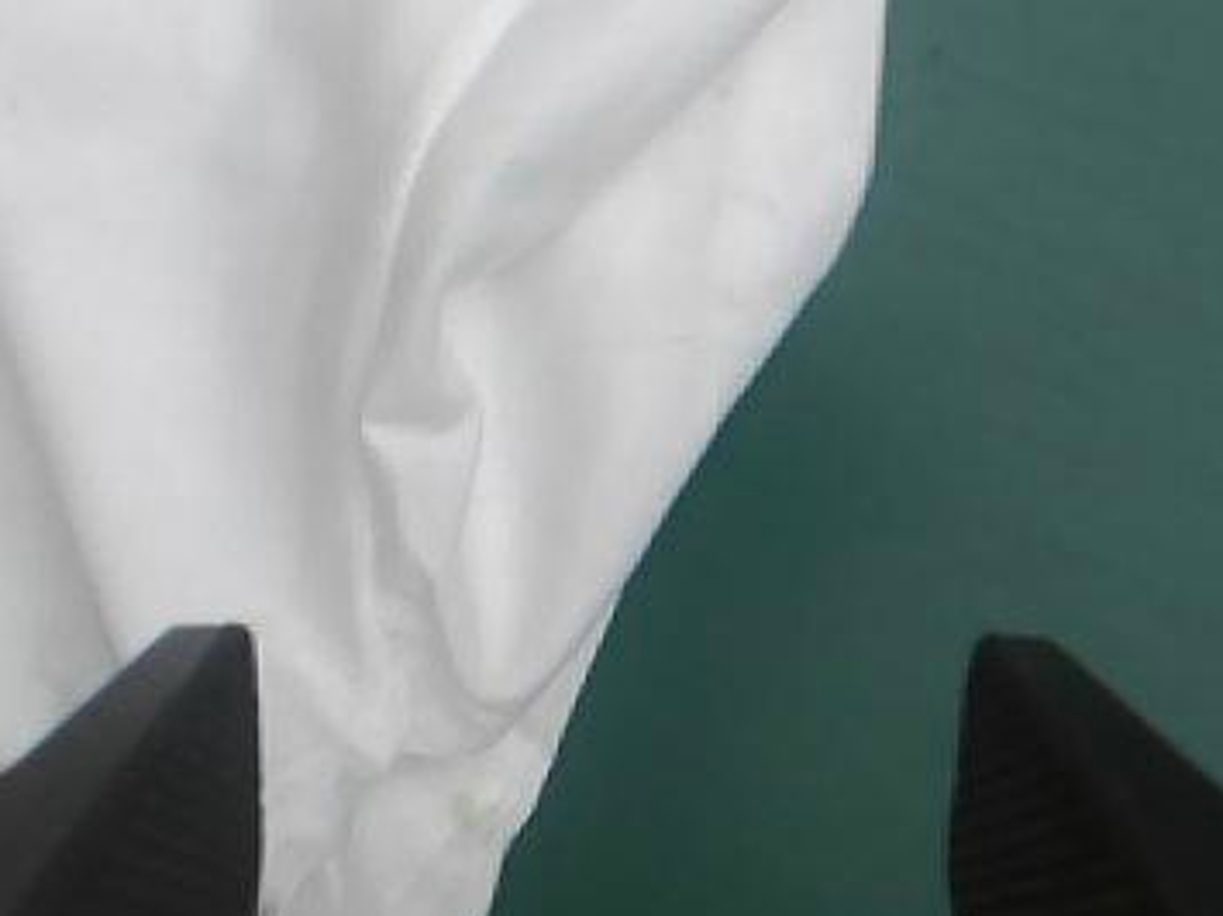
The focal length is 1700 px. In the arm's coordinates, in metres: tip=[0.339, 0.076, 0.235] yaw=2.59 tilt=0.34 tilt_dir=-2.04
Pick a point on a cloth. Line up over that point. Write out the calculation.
Cloth: pixel (187, 84)
Where the gripper would land: (621, 485)
Offset right in the picture ~ -0.070 m
Offset up in the picture ~ 0.063 m
Picture right, in the arm's axes = (cos(yaw), sin(yaw)) = (cos(2.59), sin(2.59)) = (-0.852, 0.524)
Picture up, in the arm's axes = (-sin(yaw), cos(yaw)) = (-0.524, -0.852)
Move = offset right * picture right + offset up * picture up = -0.070 * (-0.852, 0.524) + 0.063 * (-0.524, -0.852) = (0.027, -0.090) m
New position = tip + move = (0.339, 0.076) + (0.027, -0.090) = (0.366, -0.014) m
Length of the move = sqrt(0.027**2 + (-0.090)**2) = 0.094 m
Lined up to begin with (within 0.02 m)? 0.094 >= 0.02, so no
